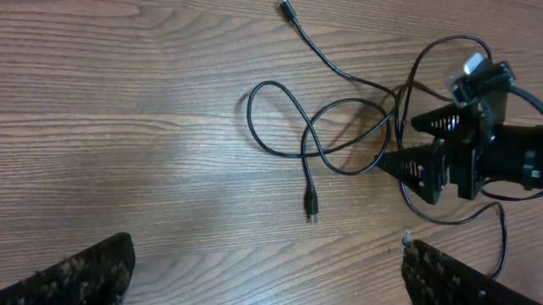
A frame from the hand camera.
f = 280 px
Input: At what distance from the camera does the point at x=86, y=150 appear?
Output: Depth: 11.3 inches.
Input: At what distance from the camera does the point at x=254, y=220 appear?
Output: Depth: 13.2 inches.
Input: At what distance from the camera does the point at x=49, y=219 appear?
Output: Depth: 10.8 inches.
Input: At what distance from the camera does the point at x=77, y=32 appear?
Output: Depth: 11.3 inches.
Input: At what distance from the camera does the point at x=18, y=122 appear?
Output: Depth: 10.6 inches.
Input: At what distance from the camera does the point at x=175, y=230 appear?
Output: Depth: 12.1 inches.
